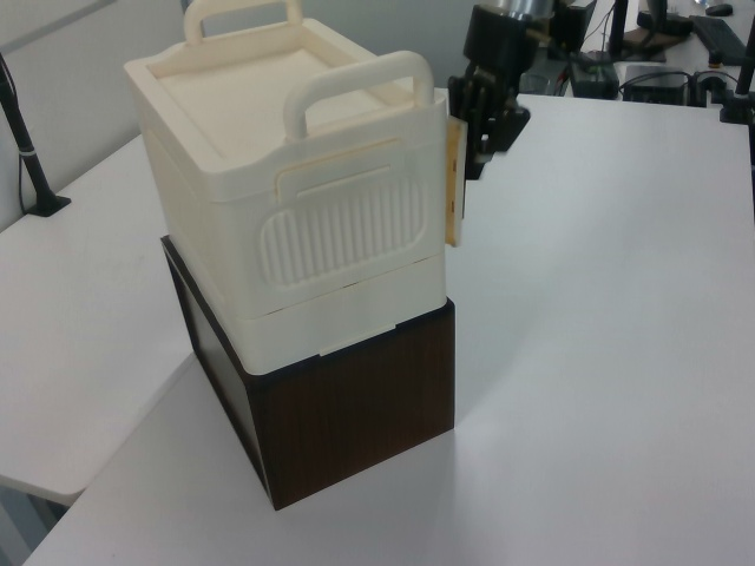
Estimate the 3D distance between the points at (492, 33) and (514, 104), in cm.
7.3
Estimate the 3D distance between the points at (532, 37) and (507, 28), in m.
0.029
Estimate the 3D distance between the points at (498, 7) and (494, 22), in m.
0.016
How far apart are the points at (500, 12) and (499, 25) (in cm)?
1.4
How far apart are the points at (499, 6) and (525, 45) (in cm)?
4.8
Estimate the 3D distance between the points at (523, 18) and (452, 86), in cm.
12.7
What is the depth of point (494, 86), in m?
0.745
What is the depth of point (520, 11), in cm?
69.4
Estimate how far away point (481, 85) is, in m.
0.751
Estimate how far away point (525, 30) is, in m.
0.729
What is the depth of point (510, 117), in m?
0.723
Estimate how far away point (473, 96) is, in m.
0.779
